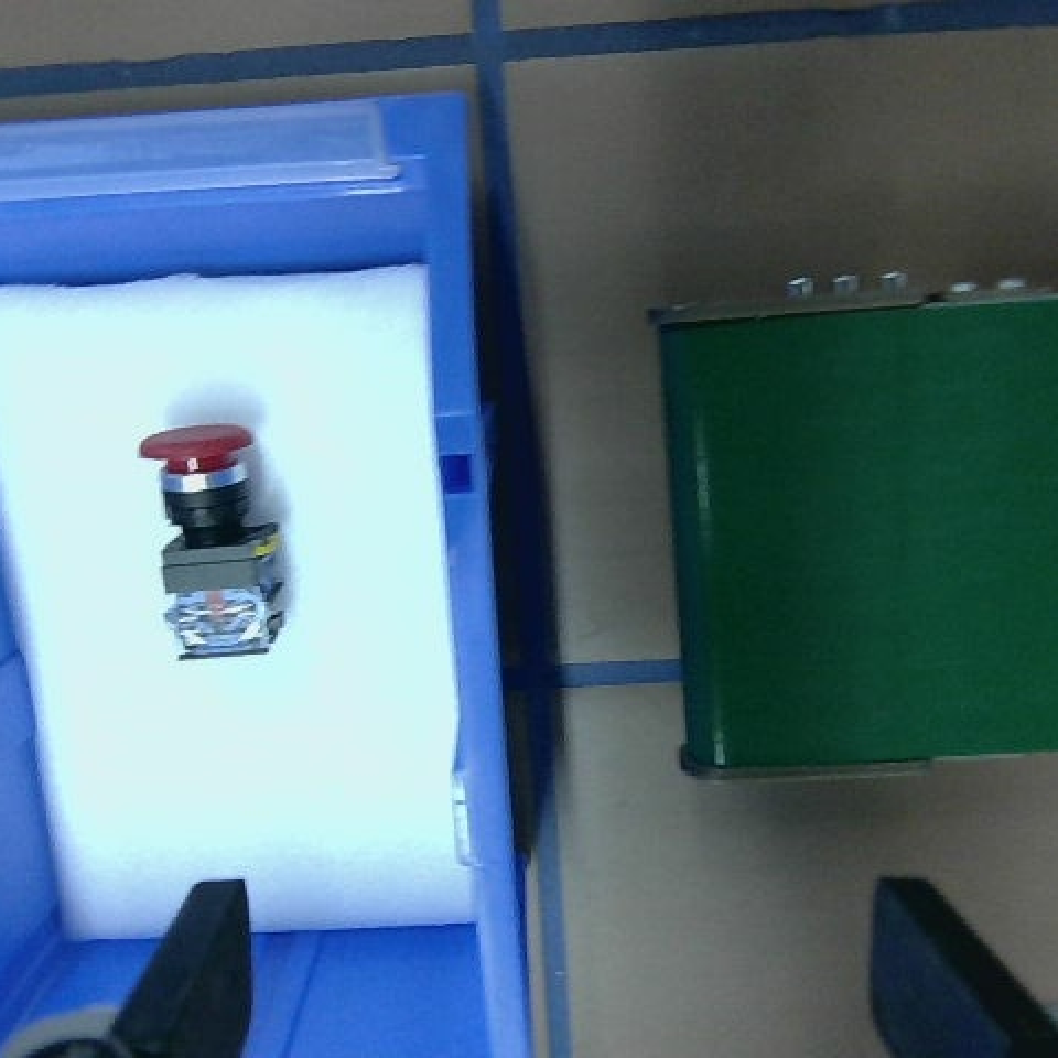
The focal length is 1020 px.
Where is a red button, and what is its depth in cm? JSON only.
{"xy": [192, 450], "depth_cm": 34.1}
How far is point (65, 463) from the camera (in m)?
0.363
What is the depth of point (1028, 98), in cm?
35.8
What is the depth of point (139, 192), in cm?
30.6
